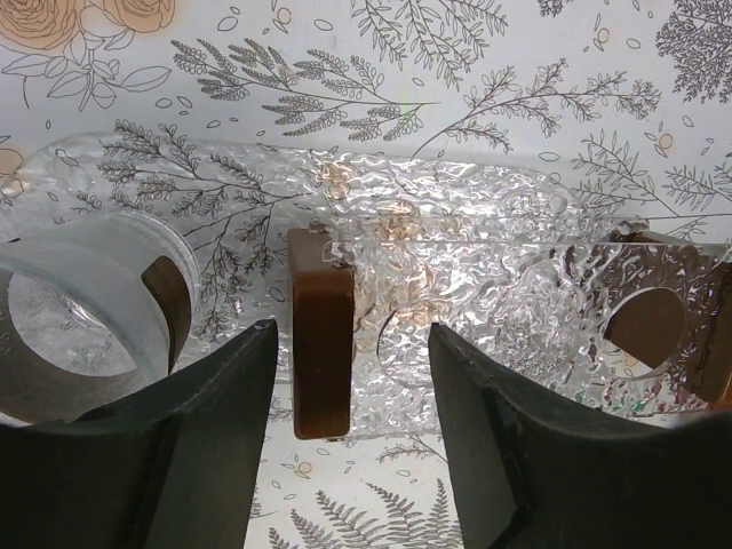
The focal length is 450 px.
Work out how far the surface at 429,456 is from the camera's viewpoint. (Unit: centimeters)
26.4 centimeters
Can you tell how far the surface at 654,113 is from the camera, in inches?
8.7 inches
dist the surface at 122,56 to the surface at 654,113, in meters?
0.248 meters
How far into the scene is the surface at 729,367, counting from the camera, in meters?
0.177 meters
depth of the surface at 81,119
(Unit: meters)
0.186 meters
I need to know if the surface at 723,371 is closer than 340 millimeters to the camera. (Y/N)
Y
